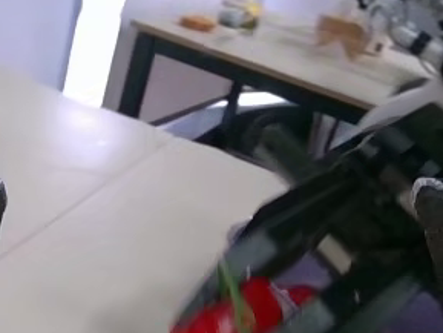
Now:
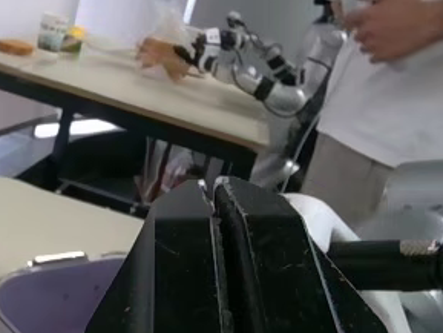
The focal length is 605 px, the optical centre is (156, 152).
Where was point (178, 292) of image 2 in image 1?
on the gripper
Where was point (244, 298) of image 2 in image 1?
on the gripper
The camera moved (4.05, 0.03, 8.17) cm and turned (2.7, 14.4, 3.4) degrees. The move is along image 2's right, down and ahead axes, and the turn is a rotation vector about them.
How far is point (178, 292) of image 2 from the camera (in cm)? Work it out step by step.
In image 1: it moves with the camera, so can't triangulate
Depth ≈ 6.4 cm
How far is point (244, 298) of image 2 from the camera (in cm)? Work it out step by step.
In image 1: it moves with the camera, so can't triangulate
Depth ≈ 6.5 cm
